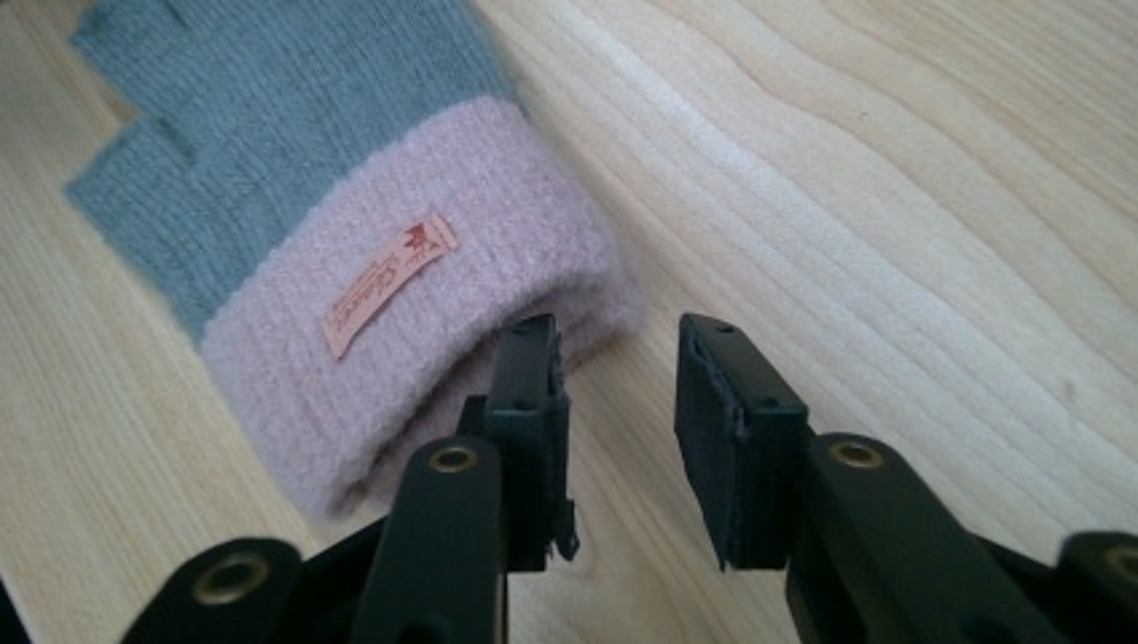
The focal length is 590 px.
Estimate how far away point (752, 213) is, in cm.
14.1
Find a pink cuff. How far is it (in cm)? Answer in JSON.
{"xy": [403, 323], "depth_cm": 10.4}
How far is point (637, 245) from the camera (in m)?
0.143
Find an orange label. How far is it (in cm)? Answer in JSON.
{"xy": [387, 285], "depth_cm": 10.7}
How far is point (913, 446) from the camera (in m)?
0.125
